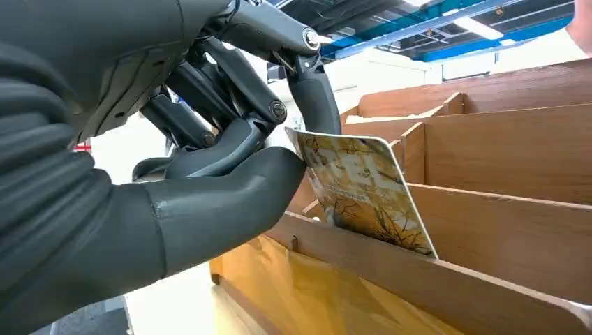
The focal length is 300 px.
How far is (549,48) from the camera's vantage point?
0.647 metres

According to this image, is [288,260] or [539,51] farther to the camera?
[539,51]

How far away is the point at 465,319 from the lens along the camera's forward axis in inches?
3.08

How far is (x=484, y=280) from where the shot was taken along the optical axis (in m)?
0.072

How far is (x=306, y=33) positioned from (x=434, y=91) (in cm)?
14.4

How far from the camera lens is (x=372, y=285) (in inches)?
4.07

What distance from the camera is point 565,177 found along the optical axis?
14.1 centimetres

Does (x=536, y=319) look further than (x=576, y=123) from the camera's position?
No

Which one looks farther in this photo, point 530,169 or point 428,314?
point 530,169

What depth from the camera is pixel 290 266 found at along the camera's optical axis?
140 millimetres

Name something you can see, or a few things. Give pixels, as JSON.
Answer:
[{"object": "yellow patterned card", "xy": [364, 192]}, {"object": "organizer", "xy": [489, 280]}]

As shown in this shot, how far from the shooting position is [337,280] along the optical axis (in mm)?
116

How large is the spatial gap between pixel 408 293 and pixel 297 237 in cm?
5.5

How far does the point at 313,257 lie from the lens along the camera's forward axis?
128 millimetres

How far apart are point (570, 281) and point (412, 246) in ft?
0.155

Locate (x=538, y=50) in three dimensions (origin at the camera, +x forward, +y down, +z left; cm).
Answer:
(65.1, -26.9, -51.5)

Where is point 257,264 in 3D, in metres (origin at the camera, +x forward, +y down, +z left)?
(0.165, 0.050, 0.025)
